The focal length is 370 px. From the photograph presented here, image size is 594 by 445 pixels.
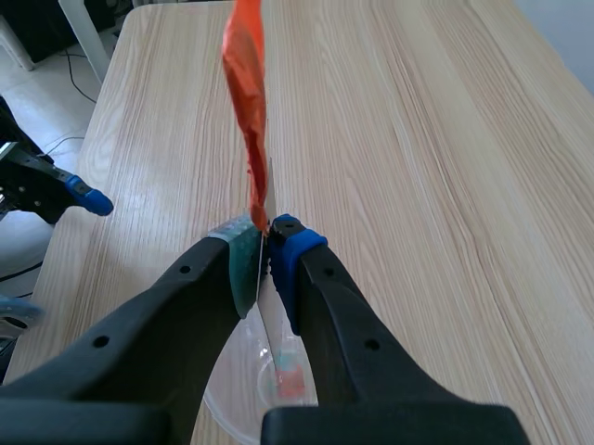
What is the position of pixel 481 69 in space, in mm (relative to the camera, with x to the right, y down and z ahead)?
(236, -201, 477)

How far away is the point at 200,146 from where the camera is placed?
40.0 centimetres

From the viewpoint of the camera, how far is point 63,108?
1545mm

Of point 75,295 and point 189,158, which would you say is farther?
point 189,158

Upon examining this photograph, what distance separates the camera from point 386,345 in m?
0.066

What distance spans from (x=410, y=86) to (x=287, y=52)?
0.174 meters

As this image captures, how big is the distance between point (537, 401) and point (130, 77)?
547mm

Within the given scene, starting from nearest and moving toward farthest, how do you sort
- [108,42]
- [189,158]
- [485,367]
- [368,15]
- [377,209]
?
[485,367], [377,209], [189,158], [368,15], [108,42]

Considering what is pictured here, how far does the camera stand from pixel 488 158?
0.390 meters

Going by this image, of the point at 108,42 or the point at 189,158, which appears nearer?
the point at 189,158

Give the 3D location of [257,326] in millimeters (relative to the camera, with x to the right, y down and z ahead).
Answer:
(-36, 85, 290)

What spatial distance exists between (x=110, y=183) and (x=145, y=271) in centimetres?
11.5

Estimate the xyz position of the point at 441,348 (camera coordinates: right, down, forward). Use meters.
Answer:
(0.108, 0.099, 0.281)

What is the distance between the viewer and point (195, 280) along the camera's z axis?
0.275ft

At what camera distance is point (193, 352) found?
0.085 metres

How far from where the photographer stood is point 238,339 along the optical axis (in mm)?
284

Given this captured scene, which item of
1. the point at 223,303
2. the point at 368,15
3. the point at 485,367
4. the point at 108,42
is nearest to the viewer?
the point at 223,303

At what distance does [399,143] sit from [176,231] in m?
0.253

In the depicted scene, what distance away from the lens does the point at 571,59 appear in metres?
0.632

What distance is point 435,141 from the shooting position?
40.4 centimetres

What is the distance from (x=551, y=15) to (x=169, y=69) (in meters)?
0.661

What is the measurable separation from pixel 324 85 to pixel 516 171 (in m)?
0.244

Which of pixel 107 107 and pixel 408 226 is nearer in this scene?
pixel 408 226
